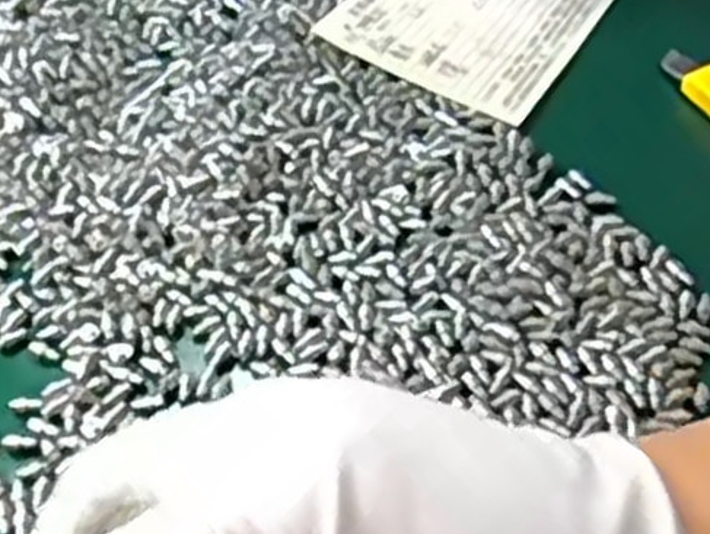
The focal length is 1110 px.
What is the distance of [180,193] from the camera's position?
379 millimetres

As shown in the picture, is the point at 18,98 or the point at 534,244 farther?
the point at 18,98

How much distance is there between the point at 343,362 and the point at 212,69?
142 millimetres

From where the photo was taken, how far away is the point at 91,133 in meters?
0.405

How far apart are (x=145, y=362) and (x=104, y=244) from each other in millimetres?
49

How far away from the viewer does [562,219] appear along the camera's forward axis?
37.4 centimetres

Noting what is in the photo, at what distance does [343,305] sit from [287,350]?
0.079 ft

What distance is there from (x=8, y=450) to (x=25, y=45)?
171 mm

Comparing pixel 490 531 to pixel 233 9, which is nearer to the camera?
pixel 490 531

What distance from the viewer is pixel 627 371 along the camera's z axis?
33.5cm

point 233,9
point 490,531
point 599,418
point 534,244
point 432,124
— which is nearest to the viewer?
point 490,531

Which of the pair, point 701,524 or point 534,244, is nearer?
point 701,524

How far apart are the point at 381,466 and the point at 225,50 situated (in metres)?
0.272

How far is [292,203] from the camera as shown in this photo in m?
0.382

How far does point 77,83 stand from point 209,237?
97mm

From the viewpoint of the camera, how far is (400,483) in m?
0.188

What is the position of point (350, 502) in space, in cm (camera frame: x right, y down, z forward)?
(-0.1, 3.9, 18.6)

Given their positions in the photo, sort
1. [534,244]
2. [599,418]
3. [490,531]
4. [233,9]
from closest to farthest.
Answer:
[490,531], [599,418], [534,244], [233,9]

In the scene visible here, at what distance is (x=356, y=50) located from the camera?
1.389 ft

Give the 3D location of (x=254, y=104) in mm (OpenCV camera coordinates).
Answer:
(-36, -59, 404)

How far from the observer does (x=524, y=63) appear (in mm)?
423

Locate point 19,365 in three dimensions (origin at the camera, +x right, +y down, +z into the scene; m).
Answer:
(-0.104, 0.030, 0.348)

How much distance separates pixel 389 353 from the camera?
1.120ft
